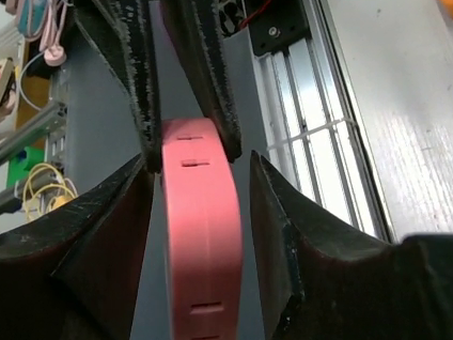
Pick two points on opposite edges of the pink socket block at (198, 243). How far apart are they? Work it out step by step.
Actual size ≈ 1.8 cm
Edges: (168, 245), (242, 242)
Size in pixels = √((242 - 168)² + (245 - 242)²) = 74 px
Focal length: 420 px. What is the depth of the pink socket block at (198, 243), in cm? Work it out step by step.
Depth = focal length × actual size / size in pixels = 420 × 1.8 / 74 = 10.2 cm
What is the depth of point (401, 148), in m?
0.353
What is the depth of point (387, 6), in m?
0.399
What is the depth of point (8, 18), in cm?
147.4
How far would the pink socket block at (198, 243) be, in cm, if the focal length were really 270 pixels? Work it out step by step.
Depth = focal length × actual size / size in pixels = 270 × 1.8 / 74 = 6.6 cm
